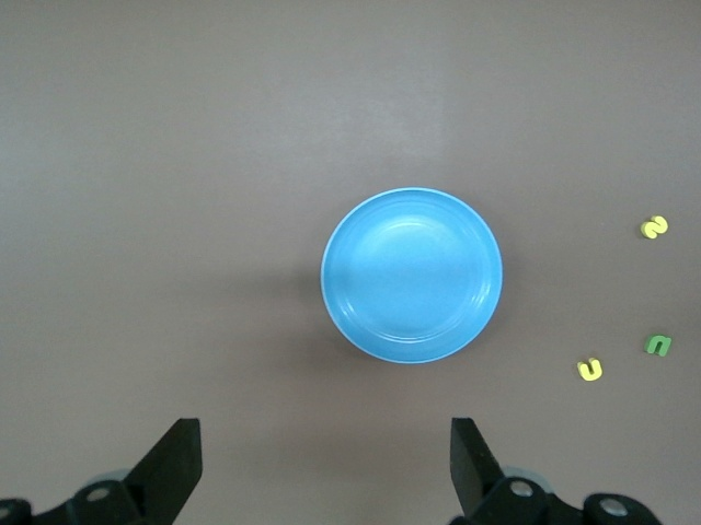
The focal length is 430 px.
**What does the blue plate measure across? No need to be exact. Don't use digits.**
One hundred ninety-six millimetres

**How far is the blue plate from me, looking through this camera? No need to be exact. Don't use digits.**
Four hundred seventy-nine millimetres

